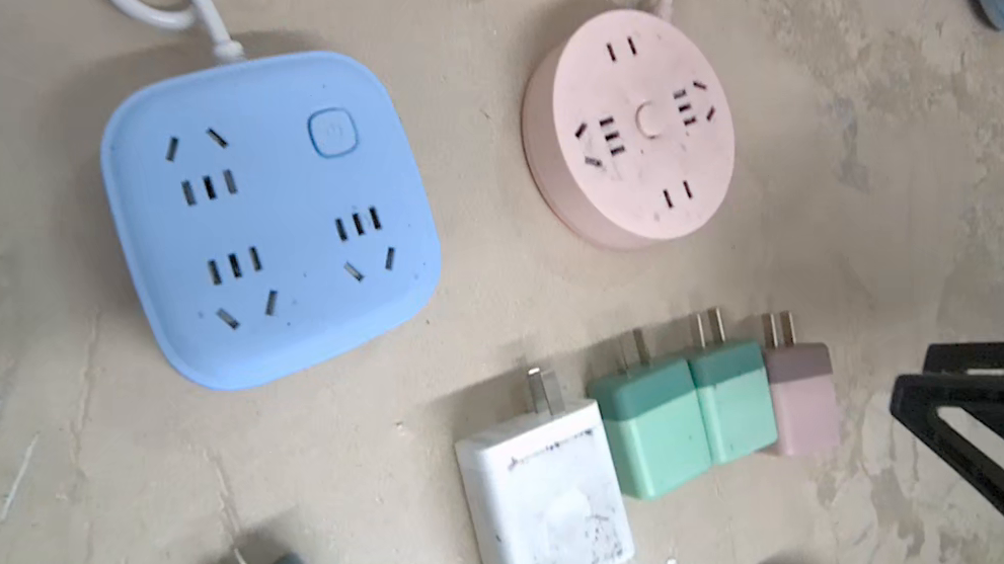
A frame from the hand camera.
- the blue square power strip located at <260, 171> - width: 9.7 centimeters
- range to the teal plug located at <726, 366>: 30.2 centimeters
- the round pink power strip located at <625, 108> depth estimate: 30.1 centimeters
- the blue square power strip located at <260, 171> camera range: 22.6 centimeters
